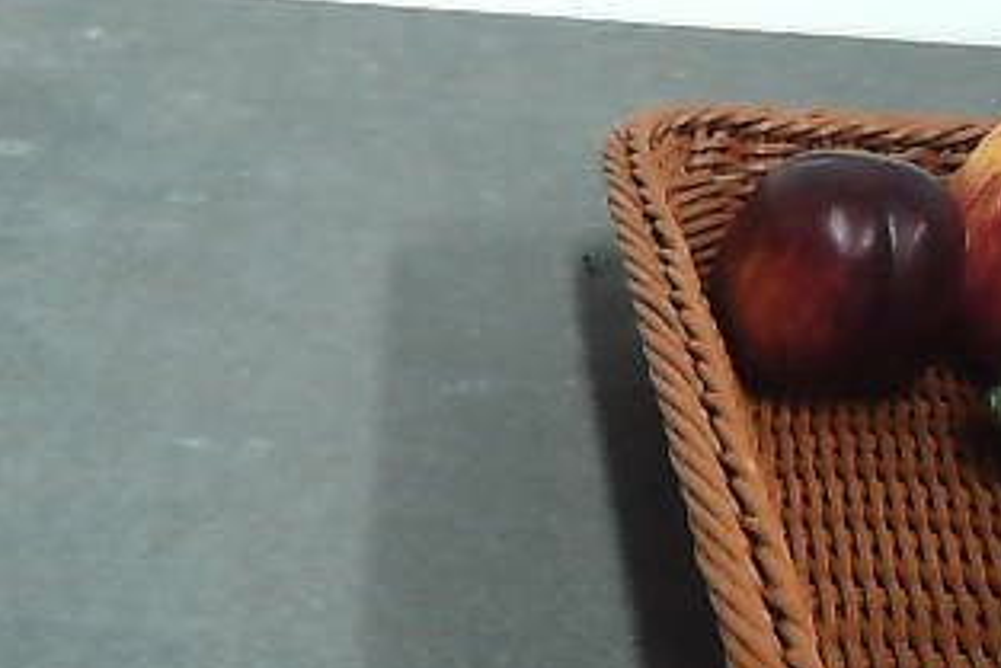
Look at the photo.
Side to side, the width of the red fruit at column 839, row 270 is about 2.3 inches.
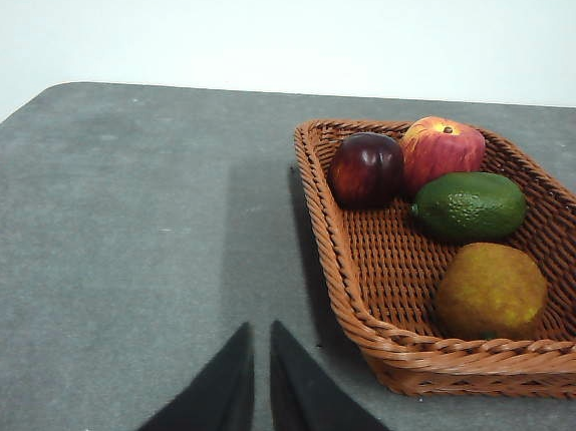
Side to side, the width of the dark purple round fruit at column 367, row 164 is about 2.4 inches.
